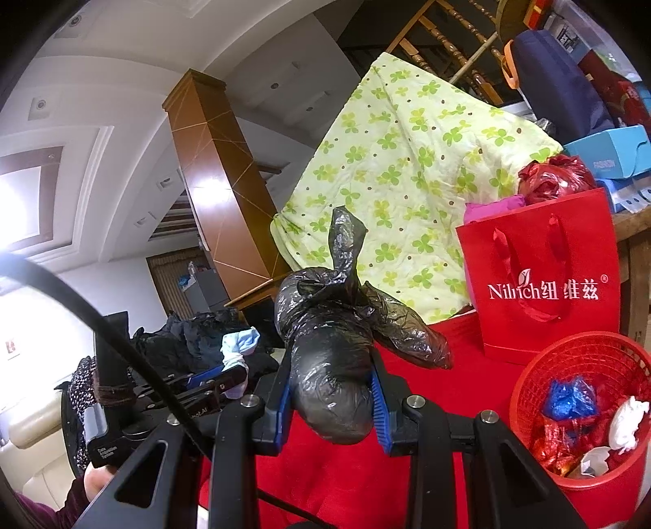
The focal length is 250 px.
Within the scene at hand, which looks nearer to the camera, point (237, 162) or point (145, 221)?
point (237, 162)

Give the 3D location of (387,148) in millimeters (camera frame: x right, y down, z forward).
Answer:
(293, -696, 1101)

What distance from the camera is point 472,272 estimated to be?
0.489 metres

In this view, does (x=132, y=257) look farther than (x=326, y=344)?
Yes

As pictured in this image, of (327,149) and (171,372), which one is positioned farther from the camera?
(327,149)

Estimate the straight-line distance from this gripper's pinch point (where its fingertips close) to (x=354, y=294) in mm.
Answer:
35

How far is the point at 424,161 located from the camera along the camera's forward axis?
864mm

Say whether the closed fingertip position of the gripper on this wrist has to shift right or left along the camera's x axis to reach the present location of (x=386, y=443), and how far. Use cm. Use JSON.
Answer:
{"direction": "right", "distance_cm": 1.7}

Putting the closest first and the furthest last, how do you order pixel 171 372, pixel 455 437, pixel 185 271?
pixel 455 437
pixel 171 372
pixel 185 271

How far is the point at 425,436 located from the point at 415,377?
0.640 meters

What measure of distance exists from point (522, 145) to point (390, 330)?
73.8 cm

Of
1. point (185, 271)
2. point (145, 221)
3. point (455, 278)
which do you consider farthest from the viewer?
point (185, 271)

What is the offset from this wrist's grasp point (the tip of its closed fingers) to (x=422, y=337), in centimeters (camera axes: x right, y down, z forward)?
(5.4, -0.7, 1.0)

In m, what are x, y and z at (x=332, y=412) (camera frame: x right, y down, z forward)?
(0.001, 0.048, 0.087)

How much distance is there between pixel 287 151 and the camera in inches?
138.10

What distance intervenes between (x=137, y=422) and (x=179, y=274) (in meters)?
5.028

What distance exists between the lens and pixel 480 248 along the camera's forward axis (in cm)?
44.2

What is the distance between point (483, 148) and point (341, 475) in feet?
3.060

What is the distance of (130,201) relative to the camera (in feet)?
7.608

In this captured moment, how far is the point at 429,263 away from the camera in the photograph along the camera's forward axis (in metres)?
1.101

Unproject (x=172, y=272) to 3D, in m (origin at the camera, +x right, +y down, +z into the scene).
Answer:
(-3.042, -0.269, 4.156)

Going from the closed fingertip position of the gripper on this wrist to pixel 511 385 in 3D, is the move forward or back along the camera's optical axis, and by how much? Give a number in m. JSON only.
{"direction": "forward", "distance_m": 0.257}

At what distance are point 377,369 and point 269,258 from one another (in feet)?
4.386

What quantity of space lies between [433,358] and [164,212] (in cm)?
416.1

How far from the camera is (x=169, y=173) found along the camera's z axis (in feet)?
7.887

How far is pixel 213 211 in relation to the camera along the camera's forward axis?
1.368 metres

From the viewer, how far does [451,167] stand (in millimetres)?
738
